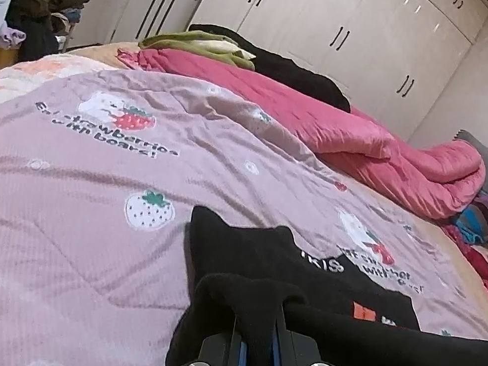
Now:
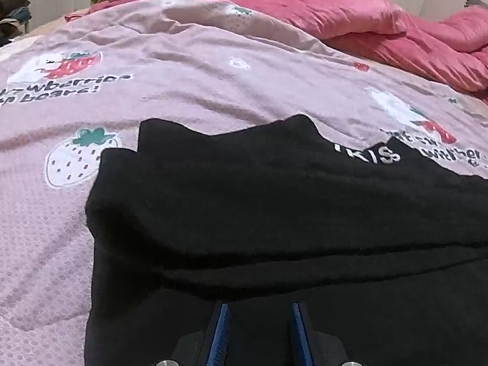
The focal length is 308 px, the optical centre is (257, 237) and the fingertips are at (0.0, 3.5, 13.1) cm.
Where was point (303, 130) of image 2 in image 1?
[284, 237]
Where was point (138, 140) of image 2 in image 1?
[191, 218]
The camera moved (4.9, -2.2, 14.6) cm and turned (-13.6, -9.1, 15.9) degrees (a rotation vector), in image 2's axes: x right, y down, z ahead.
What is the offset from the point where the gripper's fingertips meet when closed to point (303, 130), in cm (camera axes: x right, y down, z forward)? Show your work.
Same point in image 1: (284, 237)
Lens distortion: too large to triangulate
Estimated depth ≈ 27.0 cm
Right of the camera ≈ 4.2 cm
Down from the camera ≈ -9.9 cm
Offset = (right, down, depth) - fingertips = (4.2, -9.9, 27.0) - (0.0, 3.5, 13.1) = (4.2, -13.4, 13.9) cm
Between the fingers? no
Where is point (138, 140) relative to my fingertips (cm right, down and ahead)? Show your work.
Same point in image 1: (191, 218)
Lens distortion: too large to triangulate
Estimated depth ≈ 19.5 cm
Right of the camera ≈ -8.3 cm
Down from the camera ≈ -6.8 cm
Offset = (right, down, depth) - fingertips = (-8.3, -6.8, 19.5) - (0.0, 3.5, 13.1) = (-8.3, -10.3, 6.4) cm
Between the fingers? no
